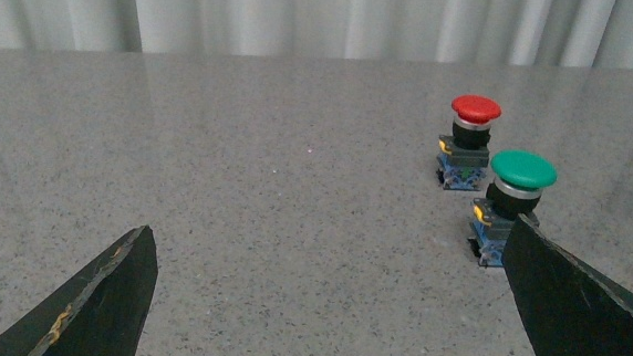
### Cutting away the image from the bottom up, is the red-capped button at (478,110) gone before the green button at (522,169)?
no

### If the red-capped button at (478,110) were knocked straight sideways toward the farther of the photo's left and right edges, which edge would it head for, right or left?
left

